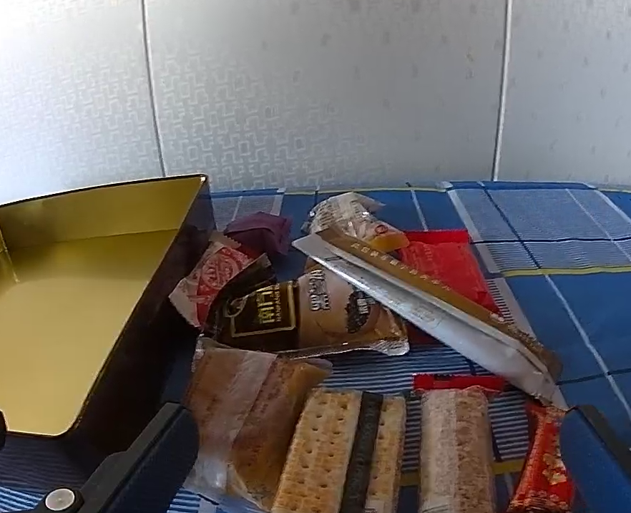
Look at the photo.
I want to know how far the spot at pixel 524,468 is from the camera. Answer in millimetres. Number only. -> 156
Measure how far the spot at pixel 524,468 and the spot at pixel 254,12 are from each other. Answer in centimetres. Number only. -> 45.7
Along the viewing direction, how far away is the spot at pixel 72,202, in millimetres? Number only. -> 386
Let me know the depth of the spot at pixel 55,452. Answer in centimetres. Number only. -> 14.4
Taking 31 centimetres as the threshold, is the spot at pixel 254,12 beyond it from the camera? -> Yep
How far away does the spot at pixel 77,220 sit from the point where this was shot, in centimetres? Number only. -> 39.5
